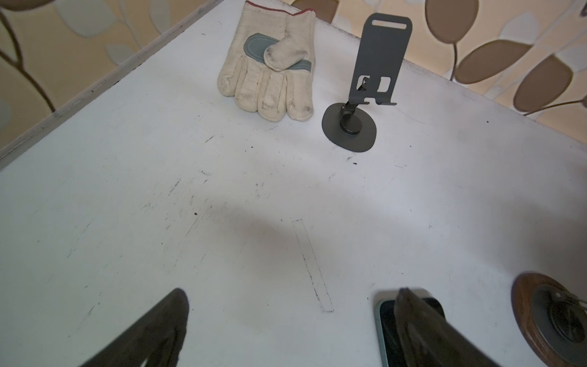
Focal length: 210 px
Prompt: How far is the surface at column 318, row 204 from where the picture was taken in cm? No need to be exact. Reply in plain English.
Response: Depth: 25 centimetres.

Prompt: What depth would a depth sensor at the camera report for the surface at column 238, row 72 in cm? No need to be exact. Reply in plain English.
Response: Roughly 29 centimetres.

Prompt: Distance of the scuffed white table located at column 156, row 189 from camera < 50 centimetres?
Response: Yes

Prompt: How far away does the cream work glove located at column 269, row 69 sit from the point where this was shot in cm? No need to be exact. Reply in plain English.
Response: I'd say 31 centimetres.

Prompt: Need to know if the surface at column 87, row 70 is further from the camera than the grey stand located at column 379, row 59.
Response: Yes

Prompt: The surface at column 156, row 92 from the scuffed white table located at column 156, row 189, distance in cm? No need to be exact. Reply in plain English.
Response: Roughly 13 centimetres.

Prompt: Check whether the distance from the camera to the surface at column 515, row 237 is below 16 centimetres.
Response: No

